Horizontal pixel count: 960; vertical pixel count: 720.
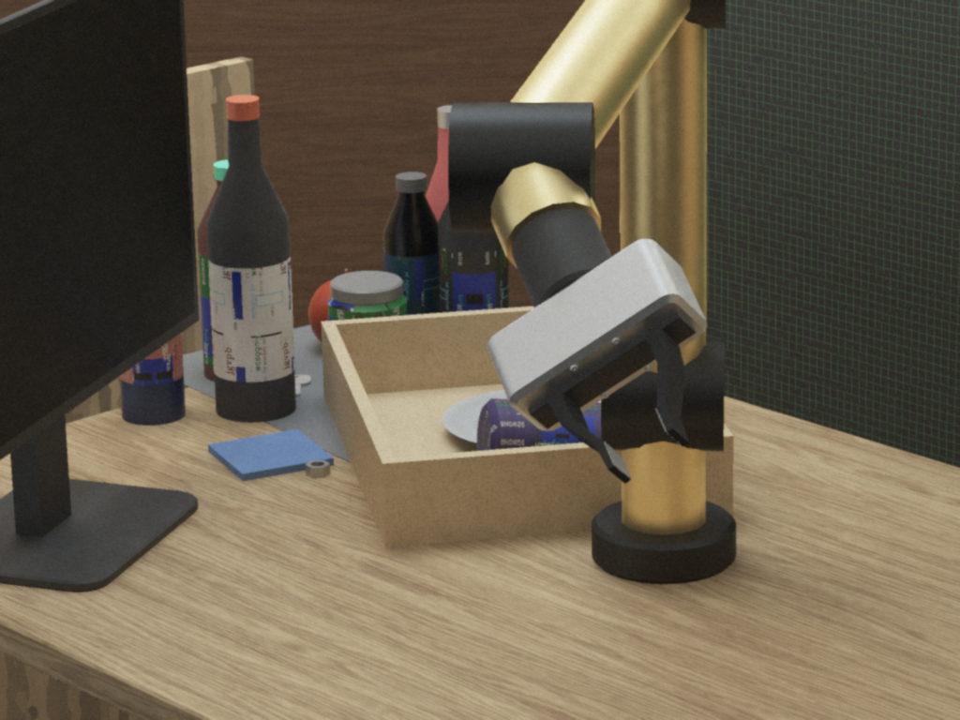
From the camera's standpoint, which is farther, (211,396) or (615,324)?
(211,396)

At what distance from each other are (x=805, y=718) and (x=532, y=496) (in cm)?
42.3

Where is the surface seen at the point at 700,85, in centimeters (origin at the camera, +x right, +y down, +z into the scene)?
(17.3, -21.5, 251.6)

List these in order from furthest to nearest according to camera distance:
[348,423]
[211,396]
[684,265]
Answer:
[211,396]
[348,423]
[684,265]

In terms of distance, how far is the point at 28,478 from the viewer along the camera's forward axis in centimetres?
268.6

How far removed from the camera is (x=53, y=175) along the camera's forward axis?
8.658ft

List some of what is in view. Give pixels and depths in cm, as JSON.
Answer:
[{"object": "tile", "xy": [268, 455], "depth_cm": 288.7}]

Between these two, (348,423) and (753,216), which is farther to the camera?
(753,216)

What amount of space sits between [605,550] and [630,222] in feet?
0.901

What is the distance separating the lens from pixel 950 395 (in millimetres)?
3227

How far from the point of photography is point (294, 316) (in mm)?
5744

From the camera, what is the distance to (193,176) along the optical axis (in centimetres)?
345.1

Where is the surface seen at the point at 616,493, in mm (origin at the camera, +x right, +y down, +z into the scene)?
(115, 113, 2708)

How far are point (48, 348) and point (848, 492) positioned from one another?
703 millimetres

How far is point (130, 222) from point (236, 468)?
0.243 m

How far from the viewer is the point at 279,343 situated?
117.35 inches

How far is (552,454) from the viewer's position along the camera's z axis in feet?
8.816

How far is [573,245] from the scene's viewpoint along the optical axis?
2166 mm
